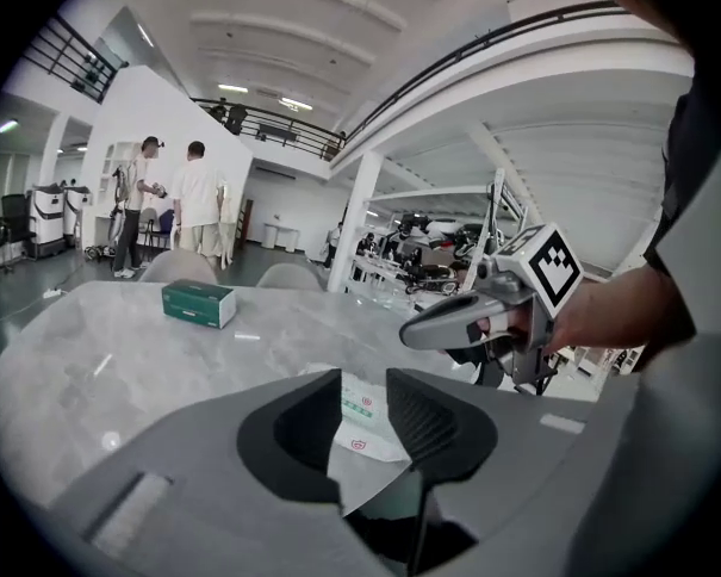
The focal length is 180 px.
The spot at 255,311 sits 0.49 m from the camera.
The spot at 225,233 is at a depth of 2.60 m.
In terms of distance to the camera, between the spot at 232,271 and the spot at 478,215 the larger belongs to the spot at 232,271.
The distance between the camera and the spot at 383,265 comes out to 2.33 m.
